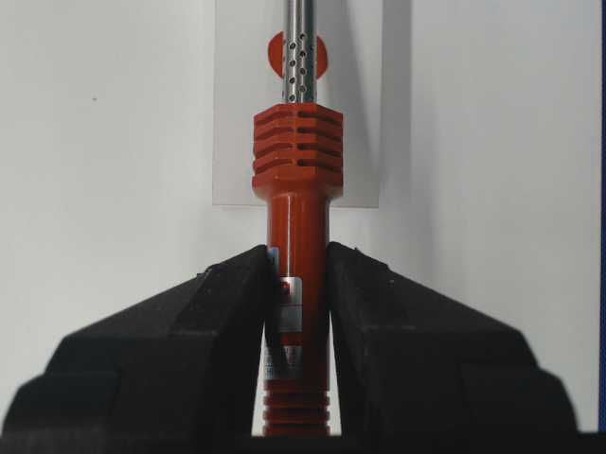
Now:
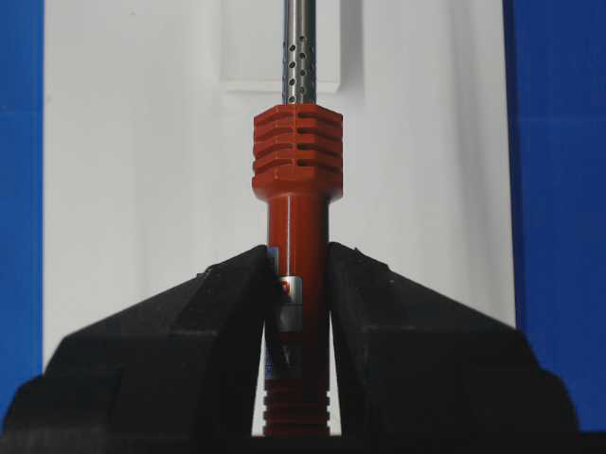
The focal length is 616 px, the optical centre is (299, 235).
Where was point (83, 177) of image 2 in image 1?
[28, 318]
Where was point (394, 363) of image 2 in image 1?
on the gripper
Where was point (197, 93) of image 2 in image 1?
[181, 203]
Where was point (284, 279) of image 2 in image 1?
moved
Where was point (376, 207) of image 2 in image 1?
hidden
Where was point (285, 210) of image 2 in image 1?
moved
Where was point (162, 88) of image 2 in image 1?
[133, 196]
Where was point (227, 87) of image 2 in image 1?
[221, 199]
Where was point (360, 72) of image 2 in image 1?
[404, 173]
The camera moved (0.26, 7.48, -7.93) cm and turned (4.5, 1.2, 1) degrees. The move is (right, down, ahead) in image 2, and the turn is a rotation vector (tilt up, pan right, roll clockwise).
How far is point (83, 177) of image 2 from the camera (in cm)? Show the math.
Match in image 1: (28, 318)
Lens distortion: small
Corrected for the turn = (28, 318) rotated by (-4.5, -1.2, -1) degrees = (10, 374)
Disparity in y = 374 - 177 = 197 px
Pixels from centre = 374 - 235 = 139 px
Depth = (focal length * move down - pixels from centre * move ahead) / disparity = (616 * 7.48 - 139 * (-7.93)) / 197 = (4607.68 - (-1102.27)) / 197 = 5709.95 / 197 = 29.0 cm
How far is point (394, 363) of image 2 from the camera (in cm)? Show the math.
Match in image 1: it moves with the camera, so can't triangulate
Depth by eye: about 8.0 cm
